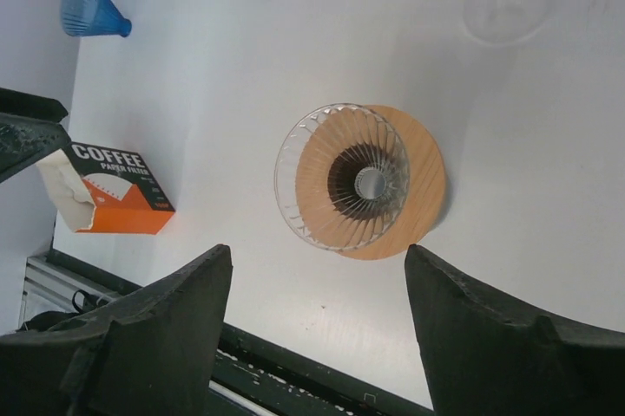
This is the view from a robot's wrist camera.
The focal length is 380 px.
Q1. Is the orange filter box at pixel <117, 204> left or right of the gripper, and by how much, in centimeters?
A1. 26.8 cm to the left

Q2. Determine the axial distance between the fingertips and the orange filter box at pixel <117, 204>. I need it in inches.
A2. 9.1 in

